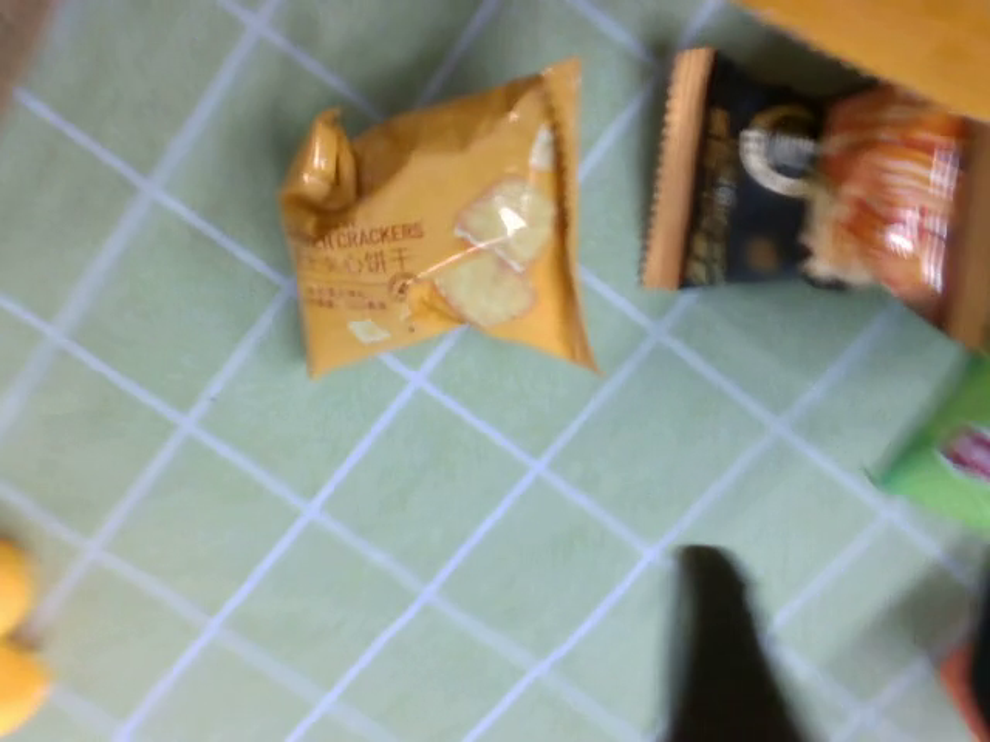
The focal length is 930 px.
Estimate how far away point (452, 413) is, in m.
0.25
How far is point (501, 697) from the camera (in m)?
0.27
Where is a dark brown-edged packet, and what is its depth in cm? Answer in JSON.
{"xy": [743, 186], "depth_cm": 21.7}
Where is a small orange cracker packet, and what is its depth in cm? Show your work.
Location: (435, 232)
Opposite edges: (286, 230), (576, 215)
Apparent size = √((576 − 286)² + (230 − 215)²) = 290 px
Physical size ≈ 6.8 cm
Depth = focal length × physical size / apparent size = 930 × 6.8 / 290 = 21.8 cm
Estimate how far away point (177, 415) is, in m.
0.25
